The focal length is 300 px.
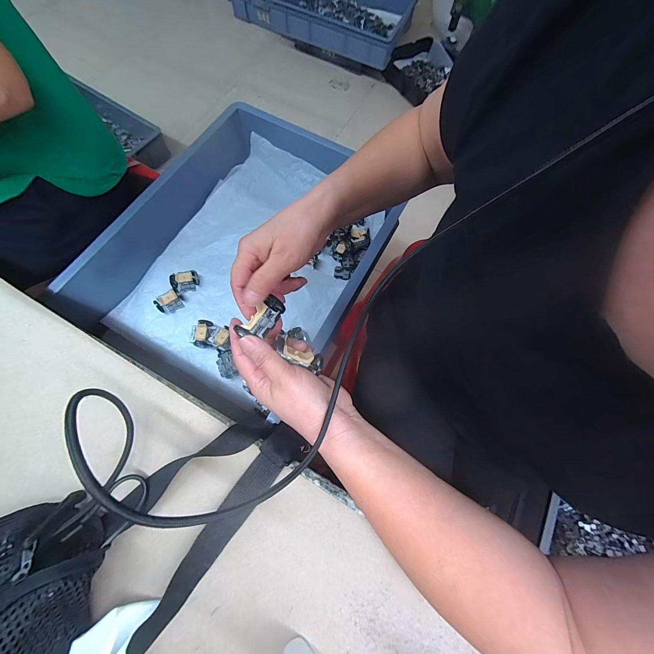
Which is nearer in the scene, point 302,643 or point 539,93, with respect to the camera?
point 539,93

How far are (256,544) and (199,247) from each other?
553 mm

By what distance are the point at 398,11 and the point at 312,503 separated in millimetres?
2219

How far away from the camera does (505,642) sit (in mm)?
183

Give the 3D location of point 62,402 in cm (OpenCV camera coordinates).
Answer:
(-24.1, 6.9, 27.1)

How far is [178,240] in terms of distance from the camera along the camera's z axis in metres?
0.62

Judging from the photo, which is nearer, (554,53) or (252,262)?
(554,53)

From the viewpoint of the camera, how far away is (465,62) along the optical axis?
21.8 cm

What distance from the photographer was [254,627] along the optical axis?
0.742ft

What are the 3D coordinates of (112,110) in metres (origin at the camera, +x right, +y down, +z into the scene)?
(-0.975, -0.985, 1.349)

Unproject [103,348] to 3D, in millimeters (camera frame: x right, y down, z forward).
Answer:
(-218, 21, 290)

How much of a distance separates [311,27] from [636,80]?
69.67 inches

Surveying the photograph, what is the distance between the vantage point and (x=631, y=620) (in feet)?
0.53

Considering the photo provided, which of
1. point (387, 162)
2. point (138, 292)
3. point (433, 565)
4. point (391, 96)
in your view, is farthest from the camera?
point (391, 96)

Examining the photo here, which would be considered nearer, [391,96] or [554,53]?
[554,53]

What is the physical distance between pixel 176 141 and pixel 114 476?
1565 millimetres

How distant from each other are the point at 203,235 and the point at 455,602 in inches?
26.41

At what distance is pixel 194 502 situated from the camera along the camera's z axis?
0.25 meters

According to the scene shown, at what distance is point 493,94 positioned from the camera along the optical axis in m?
0.18

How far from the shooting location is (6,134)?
0.40 m

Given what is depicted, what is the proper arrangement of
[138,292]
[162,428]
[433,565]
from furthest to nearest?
[138,292] → [162,428] → [433,565]

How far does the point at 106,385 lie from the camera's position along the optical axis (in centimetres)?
27.6

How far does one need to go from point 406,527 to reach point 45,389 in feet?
1.10
